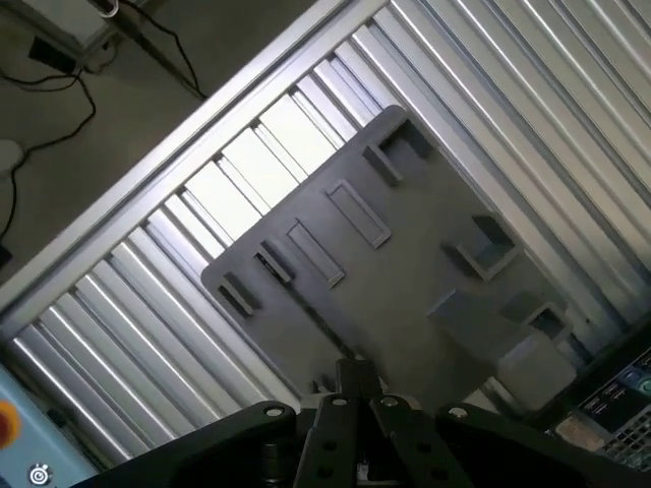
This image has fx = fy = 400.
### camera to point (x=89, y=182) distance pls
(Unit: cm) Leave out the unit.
118.3

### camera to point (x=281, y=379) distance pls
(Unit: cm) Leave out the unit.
32.7

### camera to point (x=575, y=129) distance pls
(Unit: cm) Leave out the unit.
31.7

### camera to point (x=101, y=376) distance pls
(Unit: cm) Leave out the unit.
32.6

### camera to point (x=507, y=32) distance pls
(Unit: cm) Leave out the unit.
31.4

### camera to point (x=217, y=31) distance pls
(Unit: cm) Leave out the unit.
113.0

